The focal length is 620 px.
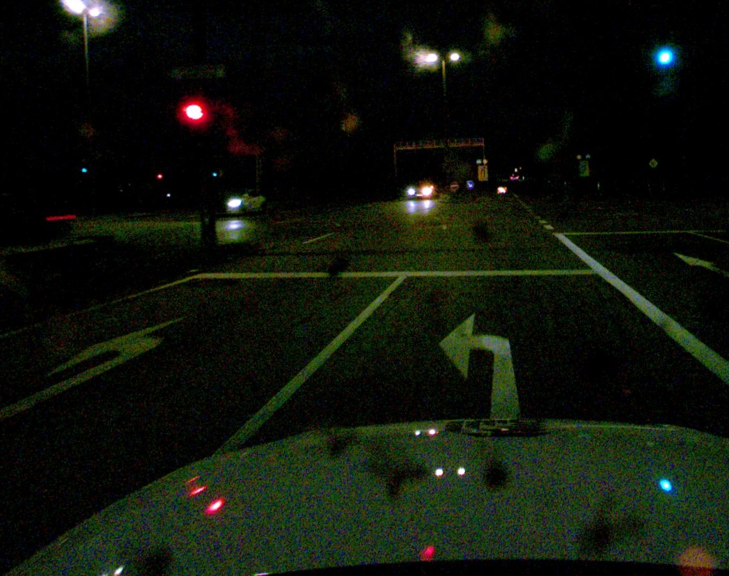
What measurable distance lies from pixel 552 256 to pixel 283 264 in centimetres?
536

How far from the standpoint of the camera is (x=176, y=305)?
904cm

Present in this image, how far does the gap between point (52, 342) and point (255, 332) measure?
198 cm

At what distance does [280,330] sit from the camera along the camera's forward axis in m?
7.14

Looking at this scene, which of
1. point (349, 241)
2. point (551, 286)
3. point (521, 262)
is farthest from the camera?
point (349, 241)

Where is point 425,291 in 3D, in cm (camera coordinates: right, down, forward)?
(91, 7, 904)

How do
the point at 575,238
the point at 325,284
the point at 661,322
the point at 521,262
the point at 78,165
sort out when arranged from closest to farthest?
the point at 661,322
the point at 325,284
the point at 521,262
the point at 575,238
the point at 78,165

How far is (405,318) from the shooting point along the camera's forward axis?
24.1 ft

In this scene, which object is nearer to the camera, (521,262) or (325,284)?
(325,284)

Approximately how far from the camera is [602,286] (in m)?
8.52

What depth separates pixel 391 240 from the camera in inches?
686

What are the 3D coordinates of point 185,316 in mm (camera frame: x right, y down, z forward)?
(-2080, 304, 8195)

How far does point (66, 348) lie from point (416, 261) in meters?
6.82

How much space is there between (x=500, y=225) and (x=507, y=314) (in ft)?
49.3

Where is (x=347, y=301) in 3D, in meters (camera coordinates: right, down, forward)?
(-0.18, 0.17, 8.54)

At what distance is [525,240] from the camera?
624 inches

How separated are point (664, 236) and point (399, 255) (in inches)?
293

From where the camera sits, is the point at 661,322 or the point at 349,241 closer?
the point at 661,322

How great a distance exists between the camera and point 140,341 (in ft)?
22.8

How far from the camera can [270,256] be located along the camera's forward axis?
14.4 m

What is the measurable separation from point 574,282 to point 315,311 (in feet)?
12.7

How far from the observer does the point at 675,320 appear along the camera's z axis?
6.32 meters

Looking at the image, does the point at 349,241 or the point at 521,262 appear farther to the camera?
the point at 349,241
